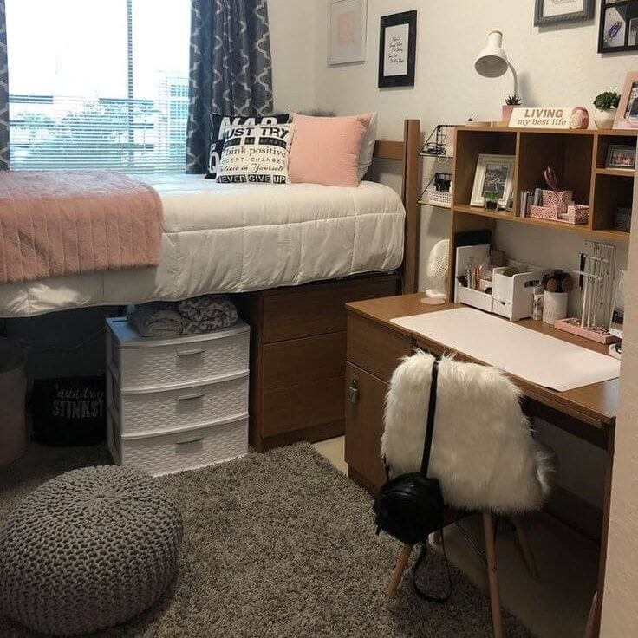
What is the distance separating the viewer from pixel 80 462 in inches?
111

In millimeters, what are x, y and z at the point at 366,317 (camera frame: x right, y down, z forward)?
(161, -4, 2471)

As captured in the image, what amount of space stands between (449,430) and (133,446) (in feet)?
4.44

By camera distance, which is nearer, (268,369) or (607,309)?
(607,309)

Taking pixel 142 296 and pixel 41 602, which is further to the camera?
pixel 142 296

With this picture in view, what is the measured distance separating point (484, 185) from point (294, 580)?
4.68 feet

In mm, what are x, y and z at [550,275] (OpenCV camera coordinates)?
(762, -144, 2396)

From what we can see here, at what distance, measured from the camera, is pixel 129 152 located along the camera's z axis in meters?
3.47

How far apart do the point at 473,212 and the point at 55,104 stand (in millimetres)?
1983

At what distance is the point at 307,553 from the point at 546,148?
1466mm

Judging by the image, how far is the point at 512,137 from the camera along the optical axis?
2.50m

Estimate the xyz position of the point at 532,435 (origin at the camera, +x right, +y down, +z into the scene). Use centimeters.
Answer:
(55, 30, 189)

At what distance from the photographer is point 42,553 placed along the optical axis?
179 centimetres

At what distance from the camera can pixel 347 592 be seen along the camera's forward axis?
204cm

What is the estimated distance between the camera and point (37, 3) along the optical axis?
316 cm

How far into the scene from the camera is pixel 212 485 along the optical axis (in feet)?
8.69

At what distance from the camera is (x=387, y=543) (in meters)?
2.28

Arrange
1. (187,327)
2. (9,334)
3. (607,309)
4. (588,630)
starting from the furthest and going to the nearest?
(9,334) → (187,327) → (607,309) → (588,630)

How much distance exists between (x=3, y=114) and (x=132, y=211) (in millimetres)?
1083

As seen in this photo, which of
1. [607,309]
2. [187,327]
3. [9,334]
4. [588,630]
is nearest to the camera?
[588,630]

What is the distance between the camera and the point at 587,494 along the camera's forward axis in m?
2.40

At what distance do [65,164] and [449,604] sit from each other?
8.25 feet

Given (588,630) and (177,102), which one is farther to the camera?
(177,102)
